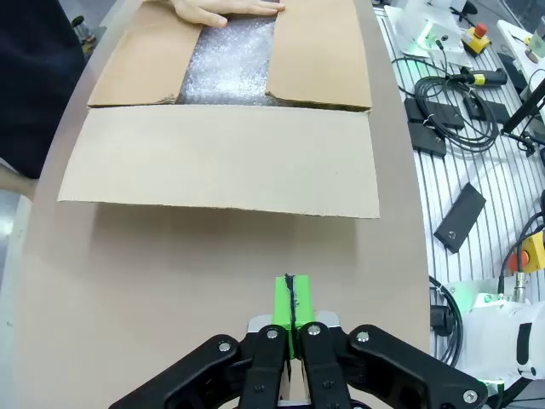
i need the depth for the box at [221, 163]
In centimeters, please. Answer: 29.1 centimeters
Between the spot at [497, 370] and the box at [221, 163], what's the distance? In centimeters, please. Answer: 49.1 centimeters
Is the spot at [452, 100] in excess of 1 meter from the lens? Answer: No
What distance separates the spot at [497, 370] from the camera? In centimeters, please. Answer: 33.0 centimeters
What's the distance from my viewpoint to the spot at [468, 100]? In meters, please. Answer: 0.633 meters
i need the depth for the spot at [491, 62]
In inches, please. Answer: 28.0 inches
